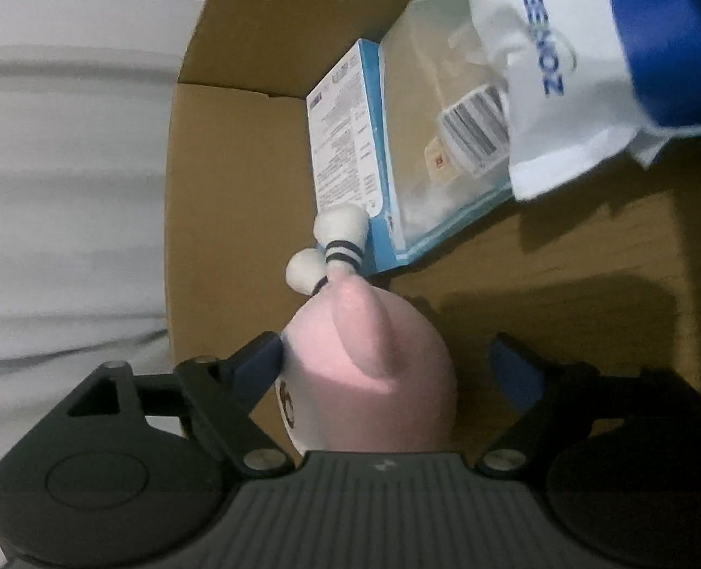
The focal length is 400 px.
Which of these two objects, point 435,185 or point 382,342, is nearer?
point 382,342

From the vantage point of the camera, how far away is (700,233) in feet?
0.321

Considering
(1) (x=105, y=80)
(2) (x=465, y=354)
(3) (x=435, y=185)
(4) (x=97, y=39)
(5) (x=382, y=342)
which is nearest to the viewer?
(5) (x=382, y=342)

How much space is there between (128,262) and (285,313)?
1.049 m

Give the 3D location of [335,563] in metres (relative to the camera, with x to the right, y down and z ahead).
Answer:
(-0.003, 0.034, 0.041)

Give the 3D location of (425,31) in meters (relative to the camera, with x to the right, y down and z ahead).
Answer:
(0.033, -0.114, 0.158)

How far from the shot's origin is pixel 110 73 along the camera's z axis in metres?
1.123

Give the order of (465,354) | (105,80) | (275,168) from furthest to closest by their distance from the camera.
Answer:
(105,80) > (275,168) > (465,354)

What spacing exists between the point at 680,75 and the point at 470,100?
8.4 cm

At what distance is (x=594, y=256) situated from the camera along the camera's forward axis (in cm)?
13.6

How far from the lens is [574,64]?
0.242ft

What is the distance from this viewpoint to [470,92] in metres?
0.133

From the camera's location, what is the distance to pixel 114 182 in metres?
1.095

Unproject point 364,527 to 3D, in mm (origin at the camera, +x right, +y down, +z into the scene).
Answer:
(1, 32, 47)

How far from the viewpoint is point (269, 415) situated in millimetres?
198

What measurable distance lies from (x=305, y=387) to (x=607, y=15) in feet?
0.435

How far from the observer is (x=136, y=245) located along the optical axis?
110.3cm

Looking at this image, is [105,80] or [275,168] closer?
[275,168]

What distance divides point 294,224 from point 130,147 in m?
1.197

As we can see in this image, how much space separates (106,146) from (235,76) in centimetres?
115.6

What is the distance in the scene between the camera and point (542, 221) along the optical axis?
15.4 cm

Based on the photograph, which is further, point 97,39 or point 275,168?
point 97,39

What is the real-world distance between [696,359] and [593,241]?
61 mm
